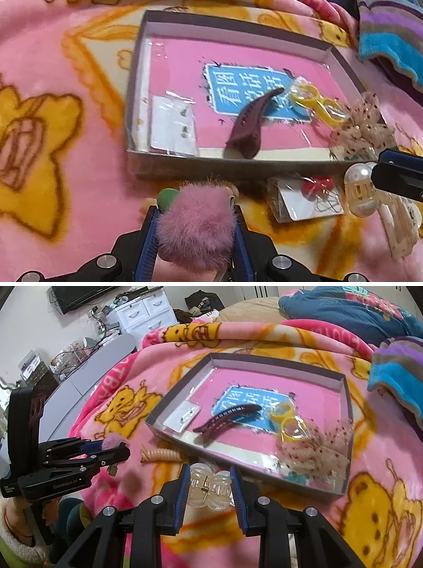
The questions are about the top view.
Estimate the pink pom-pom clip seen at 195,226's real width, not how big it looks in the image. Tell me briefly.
The pink pom-pom clip seen at 195,226: about 3.1 cm.
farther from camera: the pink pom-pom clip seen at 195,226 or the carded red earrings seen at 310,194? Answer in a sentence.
The carded red earrings are the more distant one.
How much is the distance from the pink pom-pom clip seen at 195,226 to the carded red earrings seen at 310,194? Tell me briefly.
Looks like 15.2 cm.
